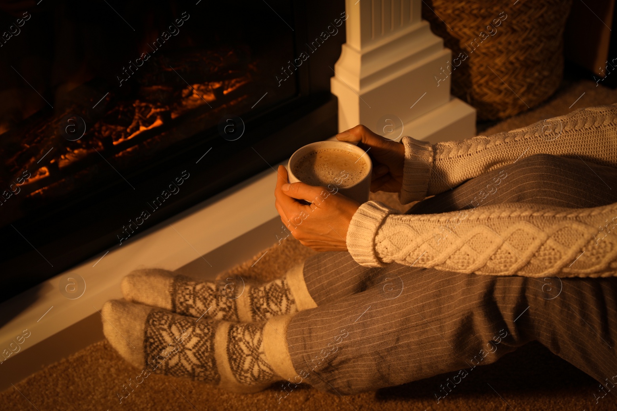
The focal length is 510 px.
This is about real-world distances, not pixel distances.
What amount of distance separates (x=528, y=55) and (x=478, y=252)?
38.8 inches

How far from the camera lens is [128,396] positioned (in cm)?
102

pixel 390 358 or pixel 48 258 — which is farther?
pixel 48 258

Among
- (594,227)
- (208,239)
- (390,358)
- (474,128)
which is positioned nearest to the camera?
(594,227)

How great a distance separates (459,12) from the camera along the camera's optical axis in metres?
1.37

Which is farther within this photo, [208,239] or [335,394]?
[208,239]

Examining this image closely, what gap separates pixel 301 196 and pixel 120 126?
0.57 metres

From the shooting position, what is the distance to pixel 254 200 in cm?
129

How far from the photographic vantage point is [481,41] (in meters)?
1.41

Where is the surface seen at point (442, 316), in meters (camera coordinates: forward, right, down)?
(0.75, 0.20, 0.16)

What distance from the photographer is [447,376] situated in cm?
101

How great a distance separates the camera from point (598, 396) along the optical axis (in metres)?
0.97

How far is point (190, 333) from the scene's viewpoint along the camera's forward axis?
97cm

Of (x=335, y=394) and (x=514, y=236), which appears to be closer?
(x=514, y=236)

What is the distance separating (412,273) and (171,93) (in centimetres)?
69

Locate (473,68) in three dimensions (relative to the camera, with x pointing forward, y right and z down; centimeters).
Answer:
(148, 48, -40)

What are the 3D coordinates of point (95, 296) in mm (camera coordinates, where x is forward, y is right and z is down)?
(1095, -455, 194)

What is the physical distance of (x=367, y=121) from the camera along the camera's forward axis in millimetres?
1372

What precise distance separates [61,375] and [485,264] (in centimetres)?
88

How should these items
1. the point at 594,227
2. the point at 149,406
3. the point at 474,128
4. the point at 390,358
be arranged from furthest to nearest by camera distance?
the point at 474,128 > the point at 149,406 > the point at 390,358 > the point at 594,227

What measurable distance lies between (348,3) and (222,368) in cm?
88

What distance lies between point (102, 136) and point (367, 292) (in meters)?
0.67

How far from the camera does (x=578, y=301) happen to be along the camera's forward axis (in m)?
0.68
